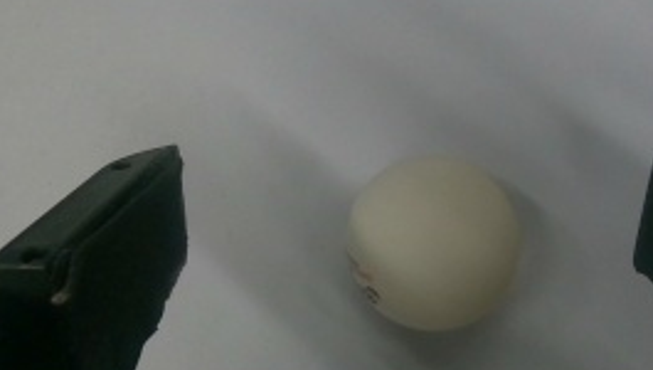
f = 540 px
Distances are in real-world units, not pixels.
If I drew a straight line from pixel [425, 166] to pixel [531, 260], how long would it be? No need to be exact. Answer: 5 cm
At what distance from the camera does pixel [464, 208] appear? No need to be exact. Answer: 11 cm
Tell me the distance from the camera to pixel [531, 260]. No need to be exact. Answer: 14 cm
How far does pixel [178, 284] lie from the point of view of this shot? No need to be exact. Answer: 15 cm
Find the distance between pixel [242, 324] and the camera. No need to be exact. Answer: 15 cm
Need depth of pixel [245, 252] from the camera. No need to be exact. Answer: 15 cm
For this image, is pixel [425, 166] less than 9.2 cm away from the camera? Answer yes or no. Answer: No
What distance separates pixel [77, 48] from the camera? No need to be exact. Answer: 17 cm
